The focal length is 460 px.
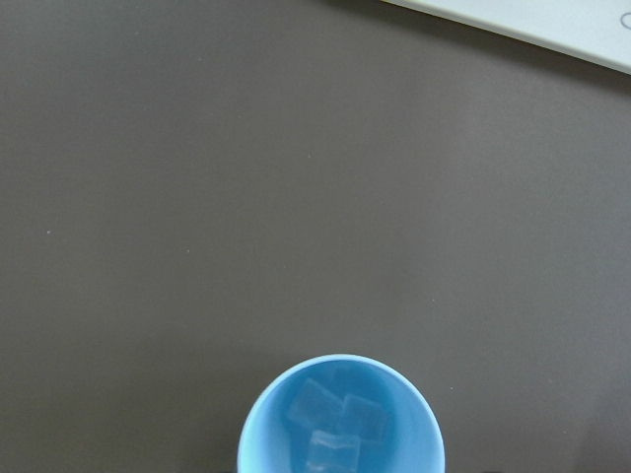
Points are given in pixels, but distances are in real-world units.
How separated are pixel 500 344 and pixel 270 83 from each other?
20.6 centimetres

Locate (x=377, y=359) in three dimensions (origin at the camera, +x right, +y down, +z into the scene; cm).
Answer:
(3.4, 7.0, 25.6)

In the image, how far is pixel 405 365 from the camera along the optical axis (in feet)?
0.83

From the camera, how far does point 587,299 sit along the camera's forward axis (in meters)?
0.26

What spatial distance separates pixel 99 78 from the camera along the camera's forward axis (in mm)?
284

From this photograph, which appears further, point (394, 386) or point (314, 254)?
point (314, 254)

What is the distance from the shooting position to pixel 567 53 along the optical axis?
0.28m

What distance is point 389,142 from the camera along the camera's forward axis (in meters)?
0.28

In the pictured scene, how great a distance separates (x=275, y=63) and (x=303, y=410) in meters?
0.21

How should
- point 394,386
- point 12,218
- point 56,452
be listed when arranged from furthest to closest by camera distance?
point 12,218 > point 56,452 > point 394,386

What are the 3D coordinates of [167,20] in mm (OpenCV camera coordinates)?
(-96, -137, 291)

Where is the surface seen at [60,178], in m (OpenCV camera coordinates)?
(-0.154, -0.034, 0.273)

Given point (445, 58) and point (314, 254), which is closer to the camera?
point (314, 254)

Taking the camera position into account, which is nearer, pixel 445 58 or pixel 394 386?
pixel 394 386

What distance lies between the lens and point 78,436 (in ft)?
0.81

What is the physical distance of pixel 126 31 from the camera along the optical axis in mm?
290

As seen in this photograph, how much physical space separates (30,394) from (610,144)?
368 millimetres

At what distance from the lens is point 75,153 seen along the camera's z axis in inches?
10.86

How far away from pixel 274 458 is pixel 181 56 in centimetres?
23.8

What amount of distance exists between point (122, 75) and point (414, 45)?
0.603 ft

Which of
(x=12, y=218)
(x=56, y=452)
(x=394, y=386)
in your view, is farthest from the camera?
(x=12, y=218)

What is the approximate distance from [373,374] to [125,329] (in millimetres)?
143

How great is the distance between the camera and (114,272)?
264 millimetres
